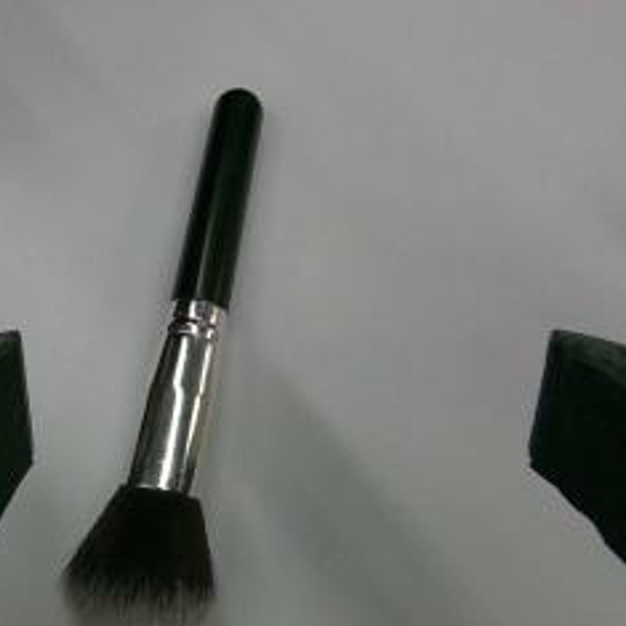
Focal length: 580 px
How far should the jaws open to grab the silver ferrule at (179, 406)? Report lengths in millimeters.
16 mm

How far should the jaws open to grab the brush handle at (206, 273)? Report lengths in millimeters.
15 mm

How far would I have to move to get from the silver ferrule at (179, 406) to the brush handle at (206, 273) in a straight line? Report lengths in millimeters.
38 mm

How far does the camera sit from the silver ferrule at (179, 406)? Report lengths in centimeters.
14.5 cm

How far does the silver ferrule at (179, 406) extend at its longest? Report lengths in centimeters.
5.0 cm

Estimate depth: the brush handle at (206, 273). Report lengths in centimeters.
16.0 cm

